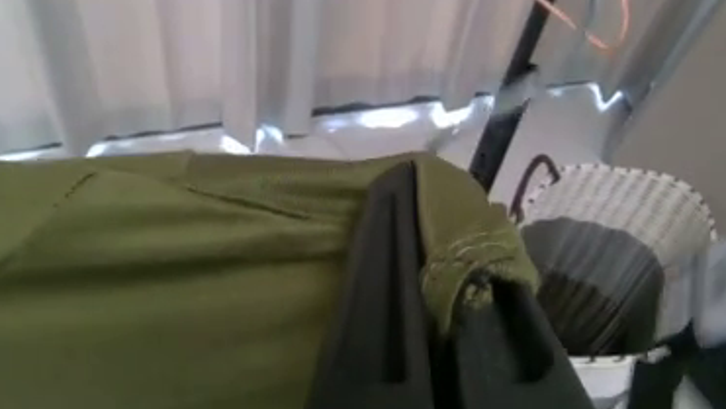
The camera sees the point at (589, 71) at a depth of 196.5 cm.
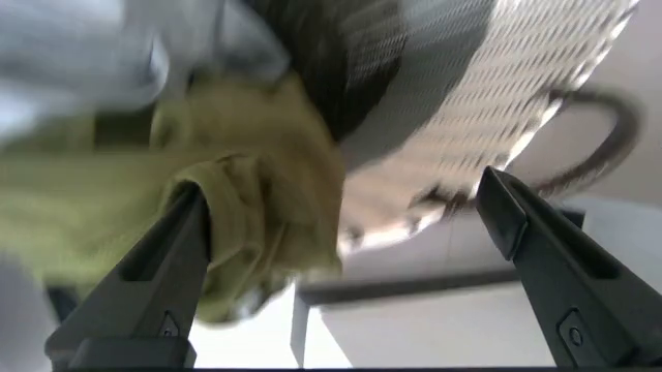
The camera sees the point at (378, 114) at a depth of 52.8 cm.
